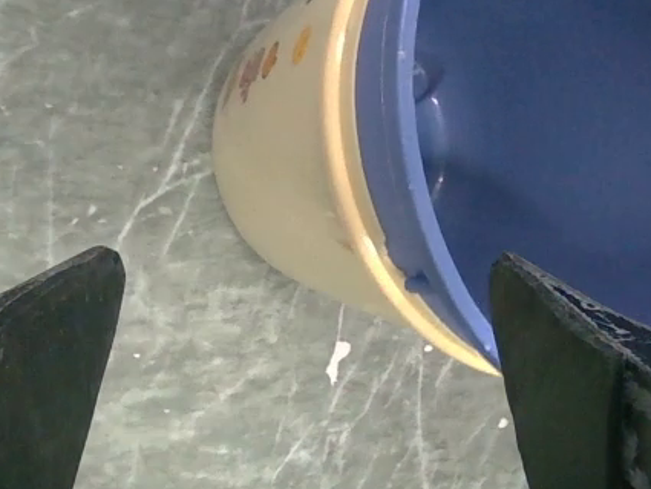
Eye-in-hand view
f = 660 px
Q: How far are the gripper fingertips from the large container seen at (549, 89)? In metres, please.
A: 0.328
